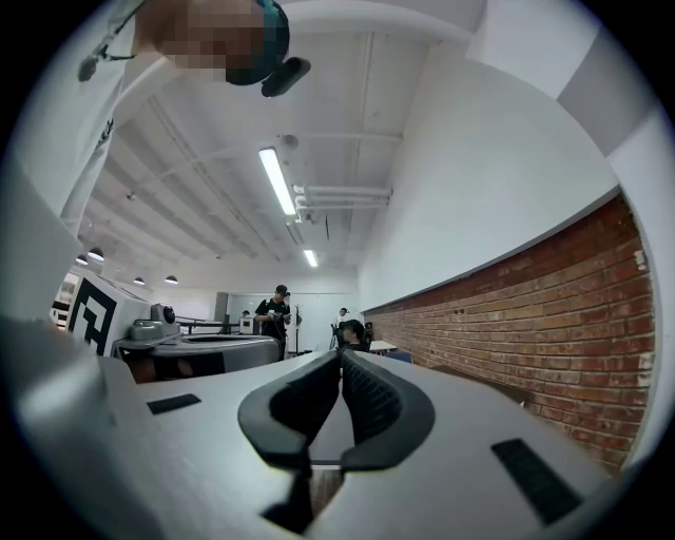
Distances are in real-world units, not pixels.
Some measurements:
the point at (381, 168) distance from the point at (393, 292): 1.82 m
3D dist the point at (404, 194) to the point at (319, 315): 4.62 m
camera range to the point at (319, 315): 5.34 m
depth to the point at (321, 239): 3.42 m
depth to the point at (406, 219): 1.68 m
3D distance between the point at (351, 294) and the point at (321, 239): 2.75 m
the point at (404, 194) or the point at (381, 168) in front: the point at (404, 194)
